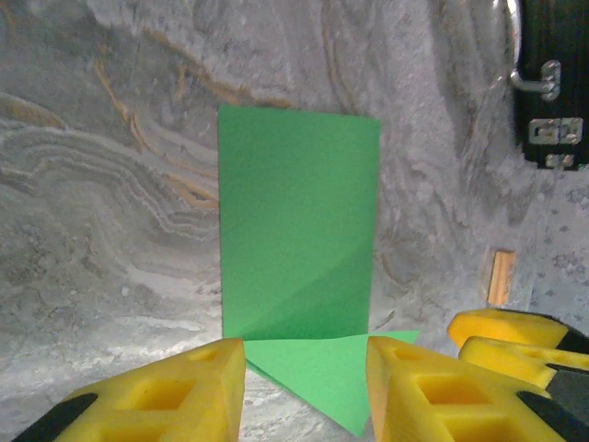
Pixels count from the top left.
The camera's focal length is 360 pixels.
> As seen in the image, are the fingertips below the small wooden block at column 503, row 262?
Yes.
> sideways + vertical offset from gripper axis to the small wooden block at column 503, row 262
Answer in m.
0.221 m to the right; 0.139 m down.
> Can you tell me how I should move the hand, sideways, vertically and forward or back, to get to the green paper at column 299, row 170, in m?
0.002 m to the left; 0.022 m up; 0.087 m forward.
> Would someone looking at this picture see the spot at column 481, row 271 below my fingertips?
No.
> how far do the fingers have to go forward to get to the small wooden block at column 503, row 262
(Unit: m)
0.270 m.
